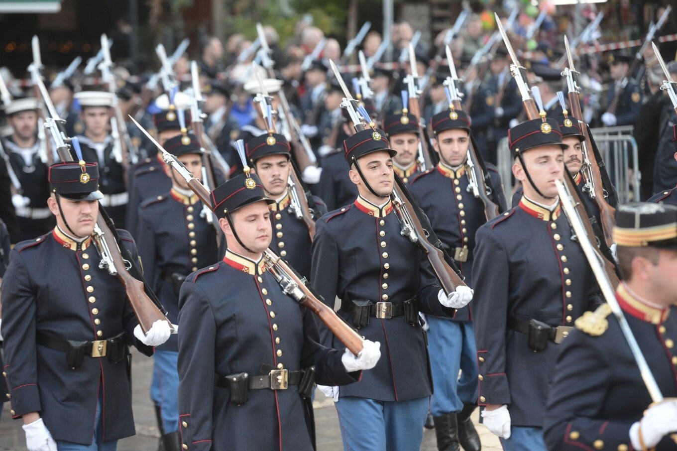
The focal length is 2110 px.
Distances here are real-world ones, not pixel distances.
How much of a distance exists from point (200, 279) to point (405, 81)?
29.7 ft

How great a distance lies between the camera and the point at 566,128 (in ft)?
45.5

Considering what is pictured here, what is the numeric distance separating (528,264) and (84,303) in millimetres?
2527

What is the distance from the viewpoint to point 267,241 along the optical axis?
394 inches

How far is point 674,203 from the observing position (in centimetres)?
1338

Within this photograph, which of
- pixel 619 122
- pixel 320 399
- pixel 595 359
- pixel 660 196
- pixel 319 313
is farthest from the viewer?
pixel 619 122

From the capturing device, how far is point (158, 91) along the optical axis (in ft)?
106

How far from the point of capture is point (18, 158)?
21812 millimetres

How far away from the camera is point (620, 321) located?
714 cm

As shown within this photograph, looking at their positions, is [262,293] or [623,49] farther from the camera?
[623,49]

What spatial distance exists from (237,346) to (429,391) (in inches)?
92.2

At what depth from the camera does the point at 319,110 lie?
30.6m

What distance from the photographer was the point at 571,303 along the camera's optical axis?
34.8ft

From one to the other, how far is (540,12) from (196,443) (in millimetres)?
25653

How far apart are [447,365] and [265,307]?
4.97m

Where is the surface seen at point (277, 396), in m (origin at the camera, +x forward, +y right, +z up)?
(9.83, -0.29, -0.80)

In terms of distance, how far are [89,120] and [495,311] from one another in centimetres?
1237

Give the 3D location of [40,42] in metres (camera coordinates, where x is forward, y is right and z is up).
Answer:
(47.37, -6.69, 4.12)

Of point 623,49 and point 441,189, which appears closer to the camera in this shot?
point 441,189

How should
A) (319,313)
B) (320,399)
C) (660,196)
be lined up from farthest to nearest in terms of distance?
(320,399)
(660,196)
(319,313)

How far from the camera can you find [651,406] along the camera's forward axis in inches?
264

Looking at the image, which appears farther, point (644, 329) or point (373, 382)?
point (373, 382)

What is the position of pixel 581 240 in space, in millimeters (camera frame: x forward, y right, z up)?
(7602, 876, -55)
